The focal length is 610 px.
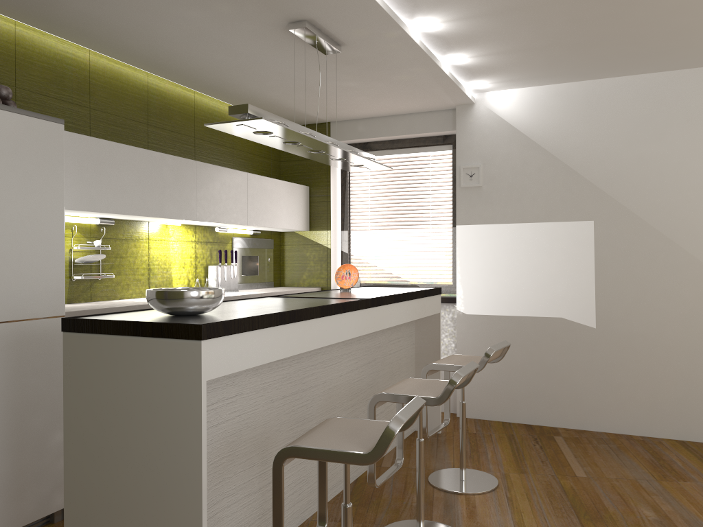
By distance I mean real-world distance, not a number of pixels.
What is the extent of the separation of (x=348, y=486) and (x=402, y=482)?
5.51ft

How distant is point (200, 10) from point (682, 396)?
4.20 m

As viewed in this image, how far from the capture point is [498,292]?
16.6 feet

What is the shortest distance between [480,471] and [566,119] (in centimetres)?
279

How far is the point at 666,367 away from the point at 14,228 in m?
4.40

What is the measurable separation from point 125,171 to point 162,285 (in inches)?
41.8

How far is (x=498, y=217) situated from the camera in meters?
5.06

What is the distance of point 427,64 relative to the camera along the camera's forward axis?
4.10 metres

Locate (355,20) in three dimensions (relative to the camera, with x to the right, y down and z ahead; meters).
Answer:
(0.02, -1.33, 3.35)

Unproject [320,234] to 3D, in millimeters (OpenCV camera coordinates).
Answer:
(-301, -281, 5869)

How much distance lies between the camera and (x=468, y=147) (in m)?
5.16

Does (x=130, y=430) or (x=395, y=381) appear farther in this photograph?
(x=395, y=381)

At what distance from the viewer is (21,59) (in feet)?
11.3

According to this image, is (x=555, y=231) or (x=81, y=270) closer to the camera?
(x=81, y=270)

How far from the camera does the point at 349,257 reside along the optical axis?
5934 millimetres

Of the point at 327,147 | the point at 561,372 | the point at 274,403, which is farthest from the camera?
the point at 561,372

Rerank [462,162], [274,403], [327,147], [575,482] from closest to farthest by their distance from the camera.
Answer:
[274,403]
[327,147]
[575,482]
[462,162]

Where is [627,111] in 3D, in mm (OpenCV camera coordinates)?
(2114, -1163, 4658)

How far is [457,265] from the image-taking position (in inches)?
205

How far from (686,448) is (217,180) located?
3.92 metres

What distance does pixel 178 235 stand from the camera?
466cm

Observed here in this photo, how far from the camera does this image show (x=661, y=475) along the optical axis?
12.5ft

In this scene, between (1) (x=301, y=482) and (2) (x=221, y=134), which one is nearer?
(1) (x=301, y=482)
